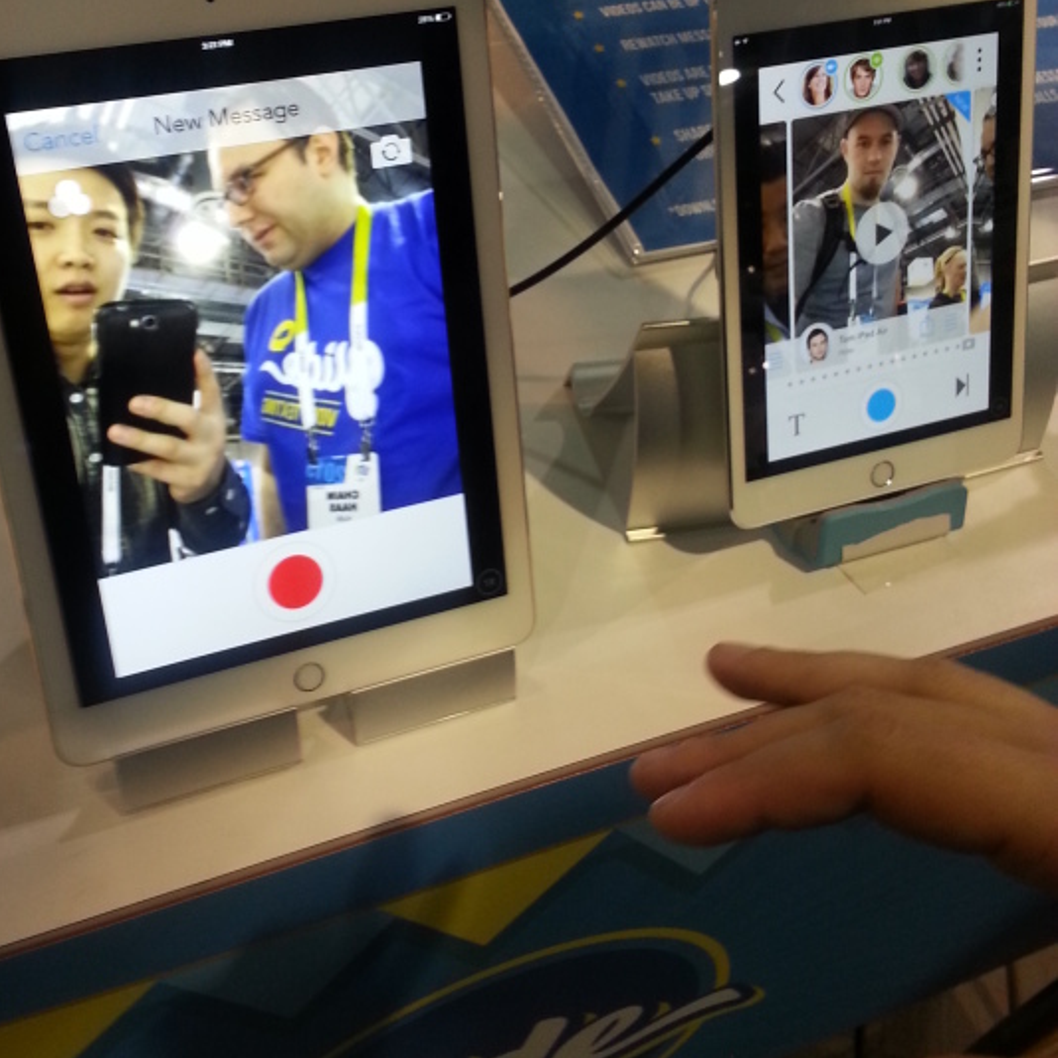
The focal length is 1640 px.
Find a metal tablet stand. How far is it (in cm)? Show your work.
Pixel: (288, 740)
Opposite edges: (117, 787), (514, 668)
Size in pixels = √((514 − 117)² + (787 − 668)²) = 414 px
True size ≈ 14.3 cm
Depth = focal length × true size / size in pixels = 1640 × 14.3 / 414 = 56.6 cm
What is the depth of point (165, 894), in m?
0.534
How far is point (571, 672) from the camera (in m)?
0.606
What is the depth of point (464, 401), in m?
0.566
